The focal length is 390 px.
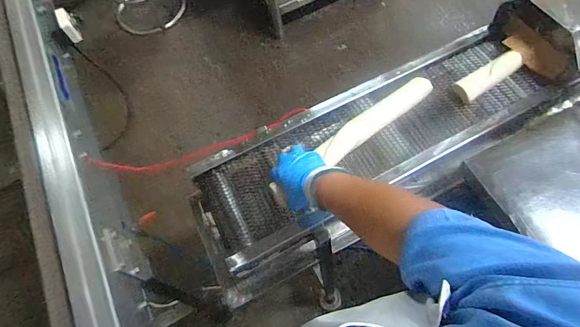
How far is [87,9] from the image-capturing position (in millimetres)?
2093

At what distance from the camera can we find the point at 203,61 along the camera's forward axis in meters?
2.06

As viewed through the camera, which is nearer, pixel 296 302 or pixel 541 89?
pixel 541 89

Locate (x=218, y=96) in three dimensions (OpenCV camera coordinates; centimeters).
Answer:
(-35.1, -33.1, 193.1)

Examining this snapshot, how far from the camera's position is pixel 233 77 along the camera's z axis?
1.94 meters

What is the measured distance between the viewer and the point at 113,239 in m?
0.75

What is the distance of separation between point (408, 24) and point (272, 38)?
695mm

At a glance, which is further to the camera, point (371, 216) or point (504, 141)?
point (504, 141)

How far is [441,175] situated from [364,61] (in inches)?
48.03

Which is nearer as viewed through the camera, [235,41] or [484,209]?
[484,209]

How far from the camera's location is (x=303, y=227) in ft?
2.35

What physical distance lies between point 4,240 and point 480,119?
52.45 inches

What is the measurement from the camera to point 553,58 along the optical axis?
0.71 meters

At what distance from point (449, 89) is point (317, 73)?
1233 millimetres

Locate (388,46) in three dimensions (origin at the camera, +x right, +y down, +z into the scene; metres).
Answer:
(0.496, -0.586, 1.898)

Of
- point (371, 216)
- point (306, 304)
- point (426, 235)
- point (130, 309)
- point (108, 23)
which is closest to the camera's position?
point (426, 235)

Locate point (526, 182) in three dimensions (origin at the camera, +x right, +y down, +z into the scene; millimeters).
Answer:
(415, 33, 659)

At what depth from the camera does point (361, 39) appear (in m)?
1.89

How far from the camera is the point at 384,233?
0.47m

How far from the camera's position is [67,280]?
0.64 m

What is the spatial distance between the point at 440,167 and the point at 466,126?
104mm

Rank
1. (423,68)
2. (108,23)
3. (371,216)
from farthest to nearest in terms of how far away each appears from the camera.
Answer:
(108,23) > (423,68) > (371,216)

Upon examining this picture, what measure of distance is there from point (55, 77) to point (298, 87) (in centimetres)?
118.3
